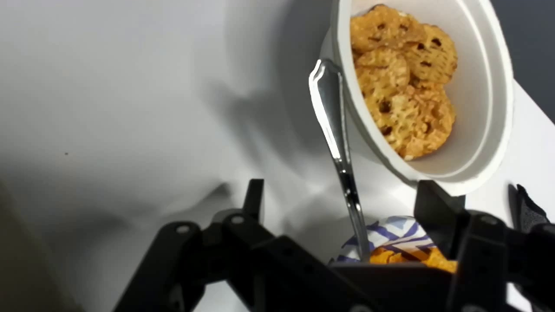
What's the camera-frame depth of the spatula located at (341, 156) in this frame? 166 mm
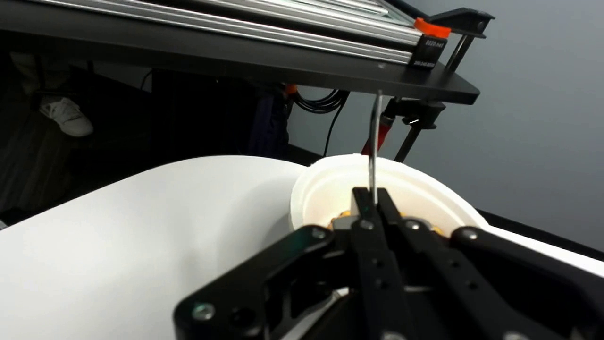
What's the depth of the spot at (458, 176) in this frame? 1626 mm
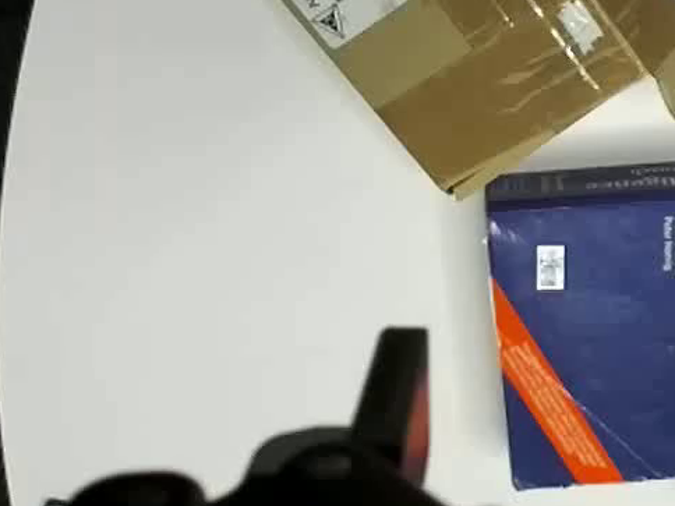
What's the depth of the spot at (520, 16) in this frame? 440 mm
